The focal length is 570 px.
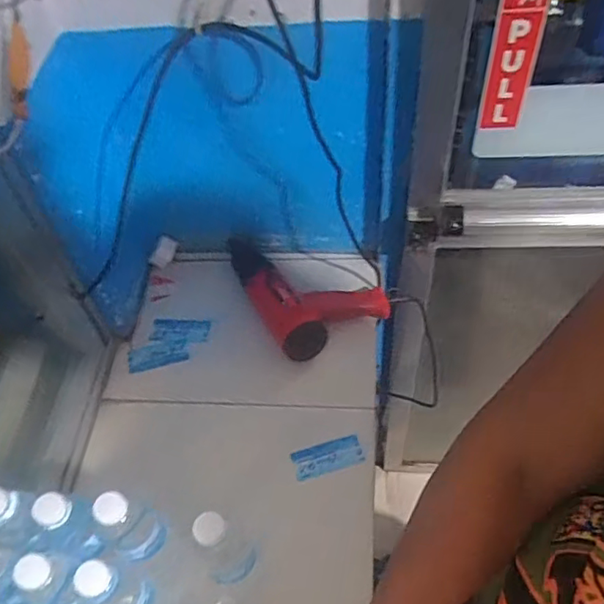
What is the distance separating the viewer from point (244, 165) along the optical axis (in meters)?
0.963

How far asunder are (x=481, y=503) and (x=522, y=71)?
555 mm

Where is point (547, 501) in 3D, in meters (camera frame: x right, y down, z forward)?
(0.192, 0.155, 0.431)

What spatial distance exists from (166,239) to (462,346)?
1.501 meters

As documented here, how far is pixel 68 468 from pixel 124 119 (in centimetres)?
50.8

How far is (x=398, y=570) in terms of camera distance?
1.606 feet

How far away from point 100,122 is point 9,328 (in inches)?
16.26

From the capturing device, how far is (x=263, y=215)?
103.1 centimetres

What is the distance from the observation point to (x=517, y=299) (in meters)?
2.061

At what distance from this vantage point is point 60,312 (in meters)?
0.813

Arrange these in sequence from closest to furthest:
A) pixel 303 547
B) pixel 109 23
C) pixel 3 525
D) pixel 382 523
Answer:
pixel 3 525, pixel 303 547, pixel 109 23, pixel 382 523

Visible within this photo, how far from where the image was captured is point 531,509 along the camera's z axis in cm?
43.7

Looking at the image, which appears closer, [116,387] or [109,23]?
[109,23]

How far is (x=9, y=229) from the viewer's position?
0.710 m

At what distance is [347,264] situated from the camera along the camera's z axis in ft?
3.428

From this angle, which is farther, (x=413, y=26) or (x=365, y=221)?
(x=365, y=221)

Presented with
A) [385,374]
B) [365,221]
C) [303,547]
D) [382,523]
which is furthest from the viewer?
[382,523]

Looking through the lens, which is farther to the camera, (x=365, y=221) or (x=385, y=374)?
(x=385, y=374)

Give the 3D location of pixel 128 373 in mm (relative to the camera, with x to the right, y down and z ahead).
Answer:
(-283, 117, 920)

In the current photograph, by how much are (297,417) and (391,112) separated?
475 mm

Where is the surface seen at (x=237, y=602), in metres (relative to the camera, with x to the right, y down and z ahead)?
(-0.081, 0.377, 0.677)

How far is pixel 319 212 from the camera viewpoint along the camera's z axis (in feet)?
3.334

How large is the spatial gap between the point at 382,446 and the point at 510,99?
1.197 m
